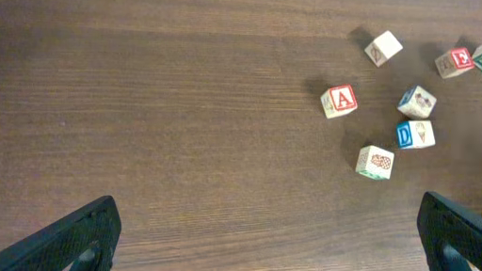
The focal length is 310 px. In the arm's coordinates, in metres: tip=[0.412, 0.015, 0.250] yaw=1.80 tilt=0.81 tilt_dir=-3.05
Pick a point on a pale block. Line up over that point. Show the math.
Pale block: at (376, 158)
Going straight down, the gripper lands at: (233, 211)
Error right in the image ~ 0.161 m
Error up in the image ~ 0.060 m
Image right, in the arm's axes = (cos(yaw), sin(yaw)) = (cos(1.80), sin(1.80)) = (-0.227, 0.974)
Image up, in the arm's axes = (-sin(yaw), cos(yaw)) = (-0.974, -0.227)
Move = error right * image right + error up * image up = 0.161 * (-0.227, 0.974) + 0.060 * (-0.974, -0.227) = (-0.095, 0.143) m
Target = tip + move = (0.412, 0.015) + (-0.095, 0.143) = (0.317, 0.158) m
Length of the move = sqrt((-0.095)**2 + 0.143**2) = 0.172 m
Lined up before the move (within 0.02 m)? 0.172 >= 0.02, so no
